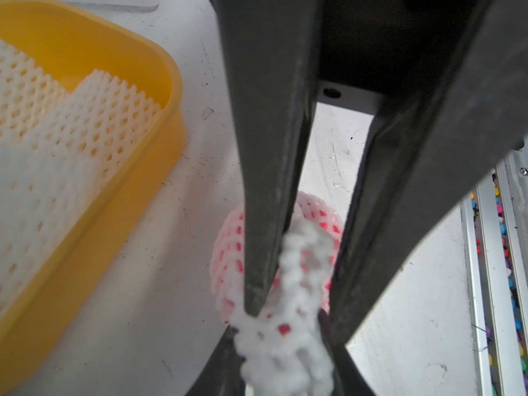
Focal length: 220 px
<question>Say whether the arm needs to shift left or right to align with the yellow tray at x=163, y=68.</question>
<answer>Left.</answer>
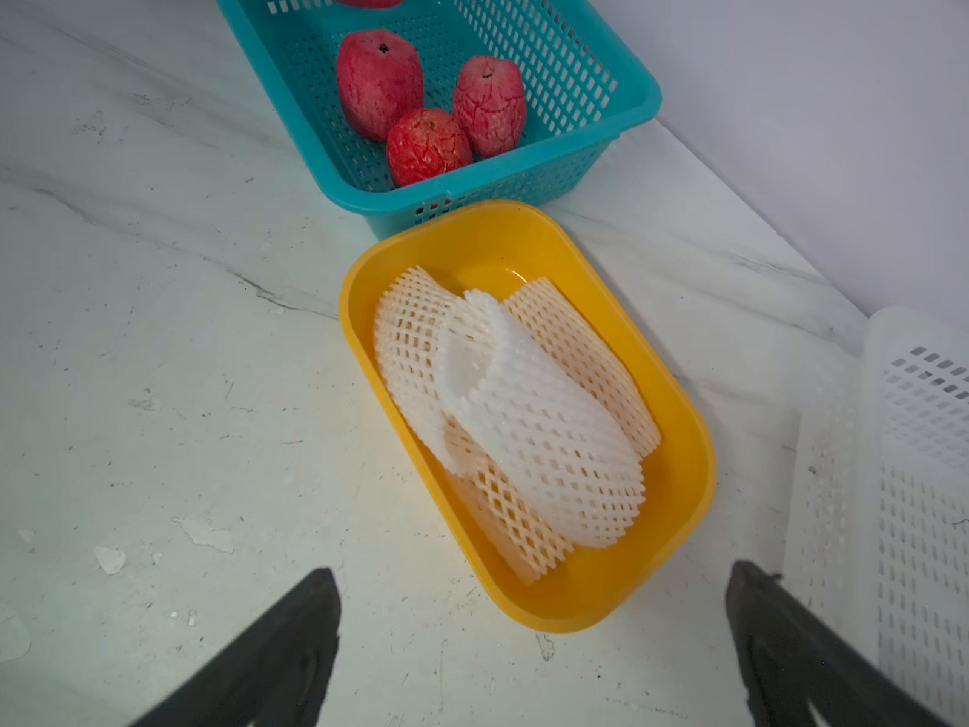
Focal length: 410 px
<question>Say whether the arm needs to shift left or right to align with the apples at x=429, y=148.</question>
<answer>Left.</answer>
